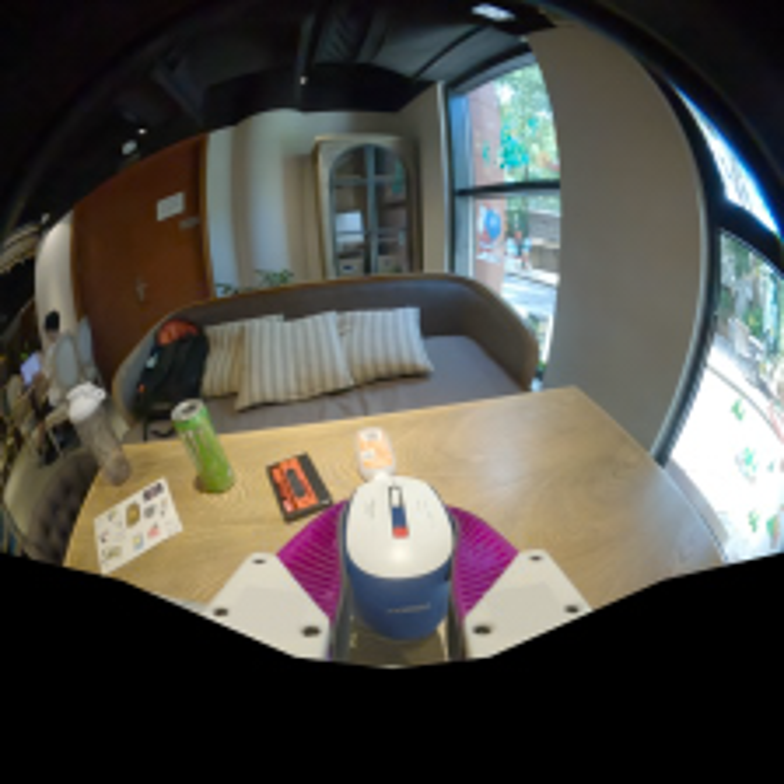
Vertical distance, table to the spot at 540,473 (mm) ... 0
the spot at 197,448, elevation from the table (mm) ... 98
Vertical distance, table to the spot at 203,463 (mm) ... 67
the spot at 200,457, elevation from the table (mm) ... 80
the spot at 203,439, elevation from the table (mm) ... 108
